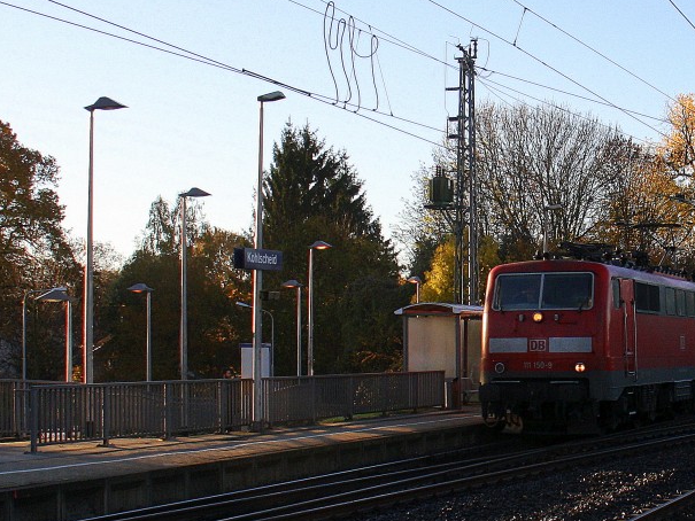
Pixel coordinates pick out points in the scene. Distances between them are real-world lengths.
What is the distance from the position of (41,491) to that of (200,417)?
725cm

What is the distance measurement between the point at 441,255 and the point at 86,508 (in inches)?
1287

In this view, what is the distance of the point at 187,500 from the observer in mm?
15263

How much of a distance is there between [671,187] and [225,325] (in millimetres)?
23164

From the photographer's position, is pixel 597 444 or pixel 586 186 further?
pixel 586 186

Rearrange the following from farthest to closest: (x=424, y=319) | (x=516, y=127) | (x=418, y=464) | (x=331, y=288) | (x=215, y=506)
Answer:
(x=331, y=288) > (x=516, y=127) > (x=424, y=319) > (x=418, y=464) > (x=215, y=506)

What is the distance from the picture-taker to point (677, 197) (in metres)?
44.2

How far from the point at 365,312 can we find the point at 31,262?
15.6 meters

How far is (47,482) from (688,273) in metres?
19.9

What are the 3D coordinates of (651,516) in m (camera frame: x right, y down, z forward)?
(2.97, 2.51, 12.08)

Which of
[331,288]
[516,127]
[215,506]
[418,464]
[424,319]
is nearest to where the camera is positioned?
[215,506]

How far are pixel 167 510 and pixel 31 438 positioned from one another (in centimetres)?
483

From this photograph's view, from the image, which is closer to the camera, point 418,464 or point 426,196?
point 418,464

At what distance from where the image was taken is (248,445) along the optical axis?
1907cm

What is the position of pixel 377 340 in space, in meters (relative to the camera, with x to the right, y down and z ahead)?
(1.30, 3.41, 53.71)

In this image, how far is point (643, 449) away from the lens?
20.0m

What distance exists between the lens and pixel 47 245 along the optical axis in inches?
1775

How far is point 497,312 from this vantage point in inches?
891

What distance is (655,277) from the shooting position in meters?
24.9

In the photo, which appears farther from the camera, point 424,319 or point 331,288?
point 331,288

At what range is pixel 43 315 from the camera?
54857 millimetres

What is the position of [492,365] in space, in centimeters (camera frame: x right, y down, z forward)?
(260, 189, 2238)

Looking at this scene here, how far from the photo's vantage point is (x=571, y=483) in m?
15.8
